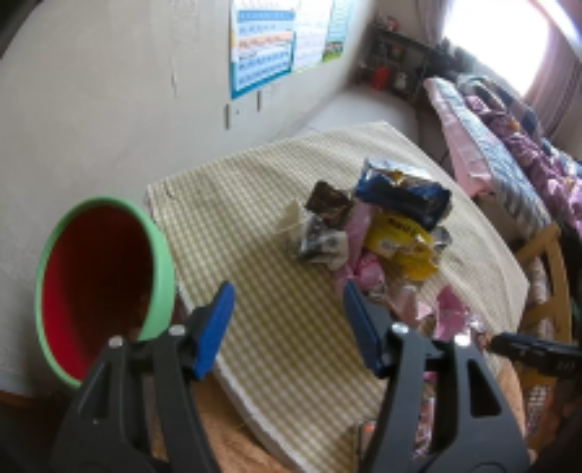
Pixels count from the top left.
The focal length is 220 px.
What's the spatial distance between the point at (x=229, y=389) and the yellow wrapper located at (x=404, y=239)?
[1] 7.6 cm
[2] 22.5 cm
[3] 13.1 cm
2

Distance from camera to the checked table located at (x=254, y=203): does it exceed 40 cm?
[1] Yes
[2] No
2

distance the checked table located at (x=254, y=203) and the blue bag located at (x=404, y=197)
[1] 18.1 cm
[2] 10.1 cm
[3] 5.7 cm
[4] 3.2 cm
1

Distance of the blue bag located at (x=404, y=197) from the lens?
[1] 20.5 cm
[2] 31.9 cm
1

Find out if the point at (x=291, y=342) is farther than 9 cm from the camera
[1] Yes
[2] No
1

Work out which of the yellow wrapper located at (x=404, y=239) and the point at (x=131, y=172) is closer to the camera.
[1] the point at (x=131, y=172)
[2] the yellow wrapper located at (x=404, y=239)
2

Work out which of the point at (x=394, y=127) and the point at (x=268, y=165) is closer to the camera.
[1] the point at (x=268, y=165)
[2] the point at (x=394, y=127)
1

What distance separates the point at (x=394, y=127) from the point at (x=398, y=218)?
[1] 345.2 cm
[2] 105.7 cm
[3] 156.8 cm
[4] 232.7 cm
3

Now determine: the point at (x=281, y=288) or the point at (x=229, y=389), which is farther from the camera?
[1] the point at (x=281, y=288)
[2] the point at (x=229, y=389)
1

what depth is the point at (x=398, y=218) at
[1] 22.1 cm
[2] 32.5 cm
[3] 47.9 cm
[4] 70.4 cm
1

